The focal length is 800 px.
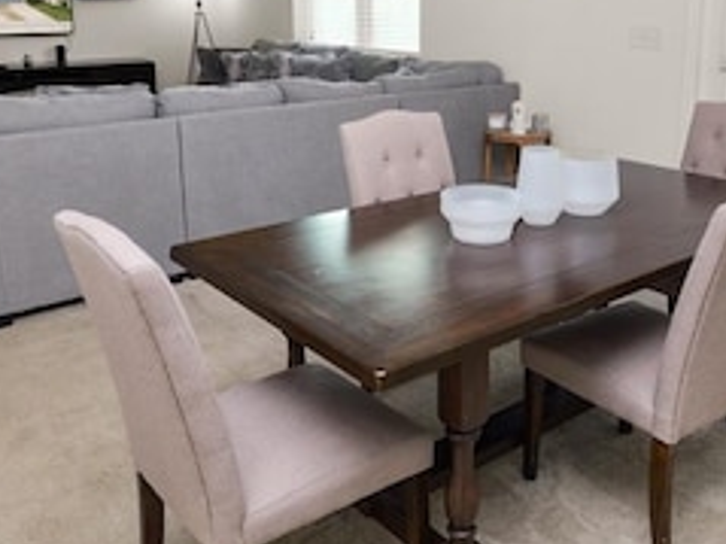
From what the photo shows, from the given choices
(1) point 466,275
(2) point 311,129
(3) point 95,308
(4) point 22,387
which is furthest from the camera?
(2) point 311,129

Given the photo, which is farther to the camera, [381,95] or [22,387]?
[381,95]

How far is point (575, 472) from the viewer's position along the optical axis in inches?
91.5

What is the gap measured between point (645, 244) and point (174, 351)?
47.8 inches

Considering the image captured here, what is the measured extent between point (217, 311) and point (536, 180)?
1770mm

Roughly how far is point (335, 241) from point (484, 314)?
23.5 inches

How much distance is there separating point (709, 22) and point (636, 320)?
2.16 metres

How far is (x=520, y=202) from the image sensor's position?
2.10 metres

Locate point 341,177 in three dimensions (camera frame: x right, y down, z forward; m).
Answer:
(-0.09, -0.50, 4.06)

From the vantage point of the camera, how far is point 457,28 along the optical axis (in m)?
4.97

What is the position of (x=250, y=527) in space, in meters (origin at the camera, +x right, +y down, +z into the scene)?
(-0.19, 0.45, 1.54)

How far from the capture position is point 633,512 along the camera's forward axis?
2.14 meters

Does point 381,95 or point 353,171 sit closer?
point 353,171

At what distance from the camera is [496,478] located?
7.61ft

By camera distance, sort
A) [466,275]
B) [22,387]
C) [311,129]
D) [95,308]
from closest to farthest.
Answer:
[95,308]
[466,275]
[22,387]
[311,129]

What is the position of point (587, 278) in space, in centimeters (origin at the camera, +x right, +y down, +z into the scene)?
(52, 1, 178)

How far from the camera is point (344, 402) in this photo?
1.84m

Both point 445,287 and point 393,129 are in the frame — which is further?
point 393,129

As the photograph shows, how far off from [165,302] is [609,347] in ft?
3.91

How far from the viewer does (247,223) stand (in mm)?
3933

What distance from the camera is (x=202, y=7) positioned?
7.51 meters

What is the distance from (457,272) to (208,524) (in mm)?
729

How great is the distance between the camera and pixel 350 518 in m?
2.19
